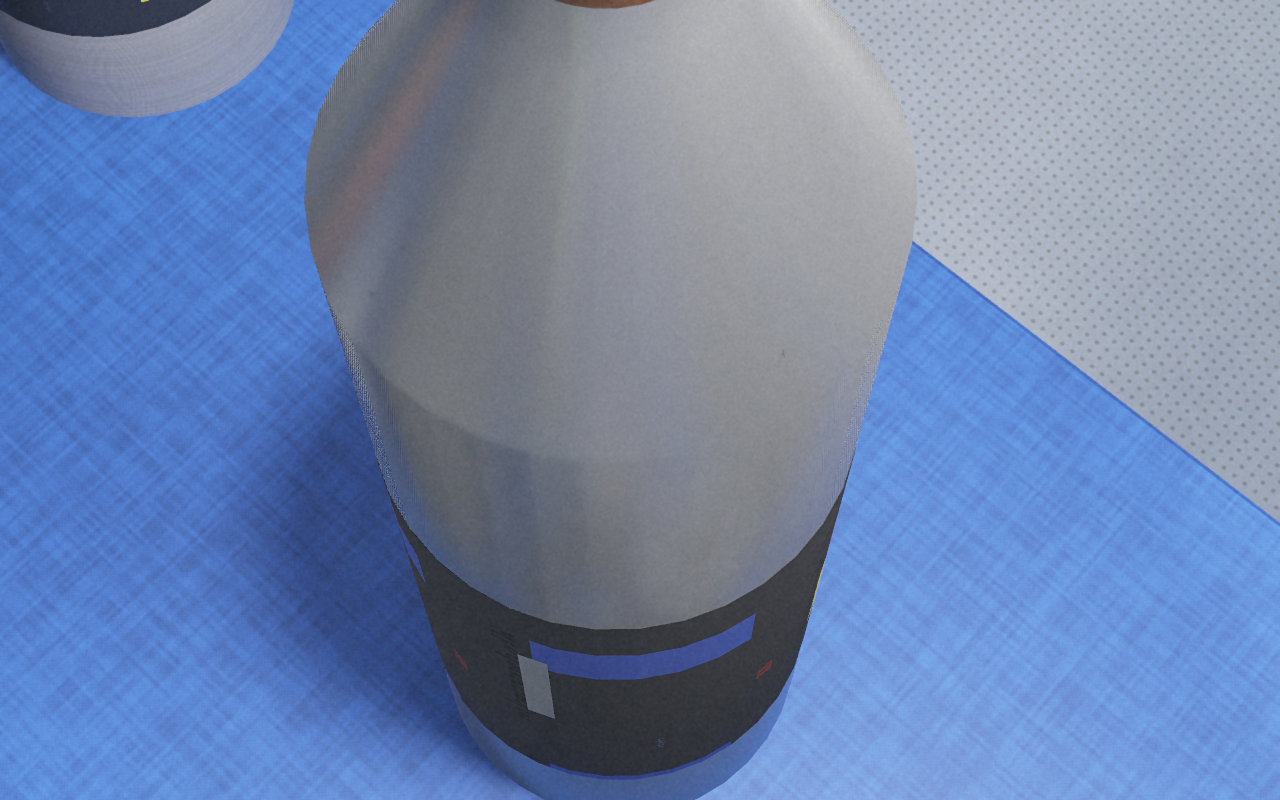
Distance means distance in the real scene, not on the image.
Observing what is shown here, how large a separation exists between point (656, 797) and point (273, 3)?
25.0cm

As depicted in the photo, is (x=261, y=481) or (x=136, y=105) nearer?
(x=261, y=481)

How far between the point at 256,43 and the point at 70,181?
6.5 centimetres

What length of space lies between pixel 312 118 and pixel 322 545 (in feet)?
0.422

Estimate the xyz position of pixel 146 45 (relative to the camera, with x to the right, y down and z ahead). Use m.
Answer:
(-0.132, -0.095, 0.526)

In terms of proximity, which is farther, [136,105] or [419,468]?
[136,105]

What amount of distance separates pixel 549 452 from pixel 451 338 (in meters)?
0.021

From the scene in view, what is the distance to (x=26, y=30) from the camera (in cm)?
52.4

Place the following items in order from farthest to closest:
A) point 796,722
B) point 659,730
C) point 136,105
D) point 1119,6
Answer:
1. point 1119,6
2. point 136,105
3. point 796,722
4. point 659,730

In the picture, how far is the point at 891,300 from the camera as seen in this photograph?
0.275 metres

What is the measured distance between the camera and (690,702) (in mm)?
389

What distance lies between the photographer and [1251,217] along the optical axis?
57.55 inches

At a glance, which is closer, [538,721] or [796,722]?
[538,721]

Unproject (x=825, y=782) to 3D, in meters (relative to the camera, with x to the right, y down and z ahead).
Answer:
(0.045, 0.094, 0.480)

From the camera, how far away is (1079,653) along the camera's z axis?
494mm

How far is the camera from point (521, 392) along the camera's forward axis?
25.8 centimetres

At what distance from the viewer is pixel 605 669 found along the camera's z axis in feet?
1.173

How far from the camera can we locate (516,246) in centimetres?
24.5

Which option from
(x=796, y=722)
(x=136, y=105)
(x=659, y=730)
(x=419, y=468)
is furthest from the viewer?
(x=136, y=105)

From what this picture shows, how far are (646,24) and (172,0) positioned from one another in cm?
32.3

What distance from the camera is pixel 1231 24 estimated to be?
1.531 meters

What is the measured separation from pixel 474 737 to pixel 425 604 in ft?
0.289

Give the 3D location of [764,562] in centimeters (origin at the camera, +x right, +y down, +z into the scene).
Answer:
(2.1, 2.7, 32.7)
